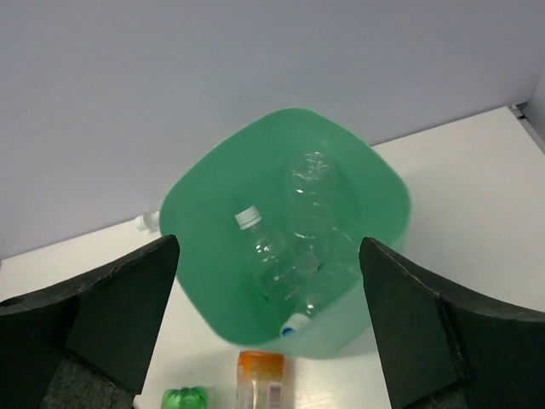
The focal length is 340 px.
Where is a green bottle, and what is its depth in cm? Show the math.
Position in the image: (182, 396)
Edges: (163, 397), (207, 397)
Size in pixels = 207 - 163 = 44 px
Actual size ≈ 5.9 cm
Distance = focal length × actual size / size in pixels = 340 × 5.9 / 44 = 45.6 cm
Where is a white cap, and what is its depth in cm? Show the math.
Position in the image: (247, 217)
Edges: (238, 223), (258, 212)
Size in pixels = √((258 - 238)² + (223 - 212)²) = 23 px
Actual size ≈ 3.0 cm
Distance = focal length × actual size / size in pixels = 340 × 3.0 / 23 = 44.3 cm
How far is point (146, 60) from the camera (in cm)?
40.7
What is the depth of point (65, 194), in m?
0.600
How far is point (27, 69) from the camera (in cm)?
39.3
